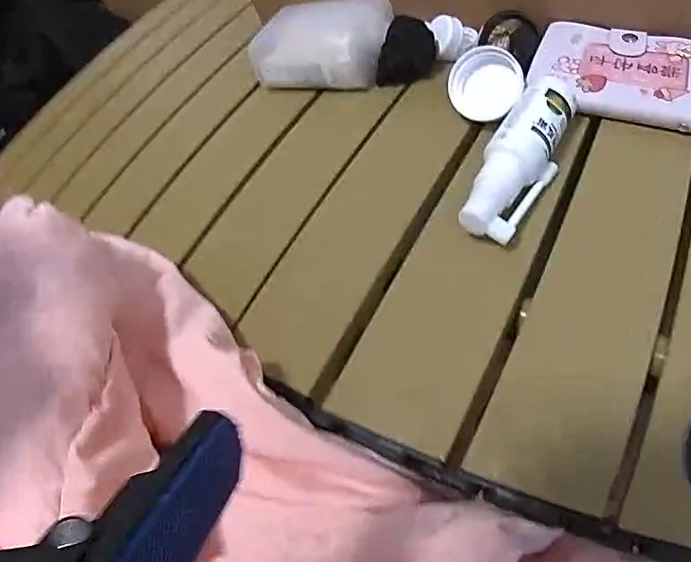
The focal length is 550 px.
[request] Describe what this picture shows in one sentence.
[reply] A slatted tan table holds a white spray bottle, a translucent container, a pink case and other small items, with pink fabric and a dark gripper finger in the foreground.
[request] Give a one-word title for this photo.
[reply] Tabletop
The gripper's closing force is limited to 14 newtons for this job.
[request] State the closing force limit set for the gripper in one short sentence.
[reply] The closing force limit is 14 newtons.
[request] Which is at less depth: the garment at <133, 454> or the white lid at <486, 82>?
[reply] The garment is in front.
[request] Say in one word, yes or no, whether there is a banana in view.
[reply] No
